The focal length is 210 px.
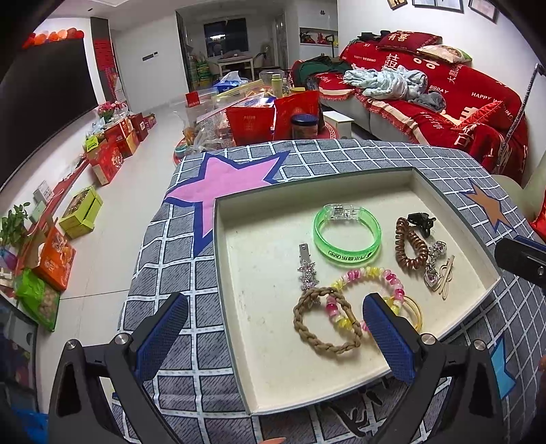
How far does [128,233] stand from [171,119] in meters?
2.410

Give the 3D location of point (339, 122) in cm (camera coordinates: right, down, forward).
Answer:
(49.6, -86.9, 142.7)

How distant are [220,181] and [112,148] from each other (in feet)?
6.917

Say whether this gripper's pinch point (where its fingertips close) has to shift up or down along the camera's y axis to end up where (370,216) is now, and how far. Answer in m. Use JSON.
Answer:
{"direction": "up", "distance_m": 0.054}

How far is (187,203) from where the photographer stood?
0.280 meters

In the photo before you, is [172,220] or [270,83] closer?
[172,220]

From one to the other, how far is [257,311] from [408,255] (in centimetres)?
16.7

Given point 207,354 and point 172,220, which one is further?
point 172,220

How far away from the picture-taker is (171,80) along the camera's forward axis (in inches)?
120.86

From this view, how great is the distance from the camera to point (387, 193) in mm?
265

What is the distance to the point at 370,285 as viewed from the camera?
7.04 inches

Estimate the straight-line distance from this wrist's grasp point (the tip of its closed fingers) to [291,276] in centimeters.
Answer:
6.5

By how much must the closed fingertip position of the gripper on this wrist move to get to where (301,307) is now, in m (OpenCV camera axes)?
(0.022, 0.025, 0.034)

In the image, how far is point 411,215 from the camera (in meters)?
0.214

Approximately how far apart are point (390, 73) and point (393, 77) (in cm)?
6.1

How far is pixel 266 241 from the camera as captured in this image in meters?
0.223

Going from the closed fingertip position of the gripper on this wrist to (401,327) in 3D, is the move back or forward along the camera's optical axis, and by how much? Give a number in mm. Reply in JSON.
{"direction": "back", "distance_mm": 59}

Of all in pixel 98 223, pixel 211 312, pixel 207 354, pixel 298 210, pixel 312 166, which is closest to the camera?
pixel 207 354

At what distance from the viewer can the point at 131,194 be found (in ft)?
4.278

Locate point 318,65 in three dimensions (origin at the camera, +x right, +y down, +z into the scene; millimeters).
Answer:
(535, -2088, 1962)

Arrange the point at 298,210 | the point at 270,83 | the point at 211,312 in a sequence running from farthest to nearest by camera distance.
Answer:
the point at 270,83 > the point at 298,210 > the point at 211,312

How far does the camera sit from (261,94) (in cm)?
81.4

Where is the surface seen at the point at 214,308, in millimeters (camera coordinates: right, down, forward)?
(-55, 67, 178)

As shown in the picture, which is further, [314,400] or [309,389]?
[309,389]

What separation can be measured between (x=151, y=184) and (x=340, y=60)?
9.173 feet

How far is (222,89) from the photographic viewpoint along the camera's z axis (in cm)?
82.3

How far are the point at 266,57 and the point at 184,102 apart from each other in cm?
532.1
